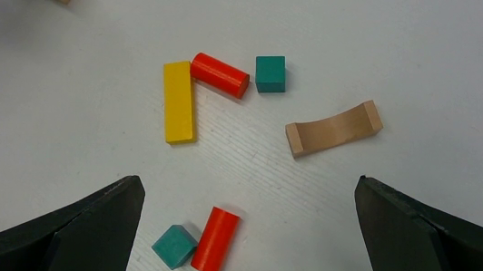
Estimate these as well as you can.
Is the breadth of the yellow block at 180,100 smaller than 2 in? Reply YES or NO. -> YES
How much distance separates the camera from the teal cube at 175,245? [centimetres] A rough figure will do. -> 28 cm
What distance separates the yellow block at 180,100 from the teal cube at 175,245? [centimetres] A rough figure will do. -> 12 cm
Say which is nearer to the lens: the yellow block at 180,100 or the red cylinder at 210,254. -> the red cylinder
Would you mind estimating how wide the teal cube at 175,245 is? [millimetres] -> 28 mm
